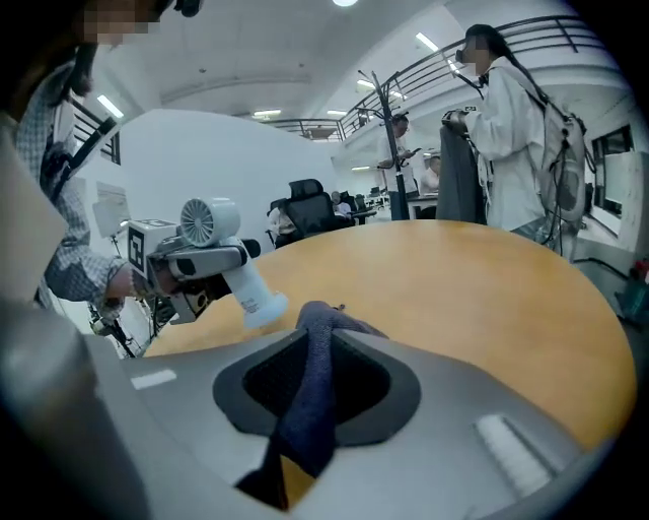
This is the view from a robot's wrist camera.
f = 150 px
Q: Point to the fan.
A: 211,224
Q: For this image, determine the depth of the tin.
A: I can't tell, because I don't see any tin.
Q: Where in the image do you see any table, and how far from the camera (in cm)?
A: 446,295, 18.5 cm
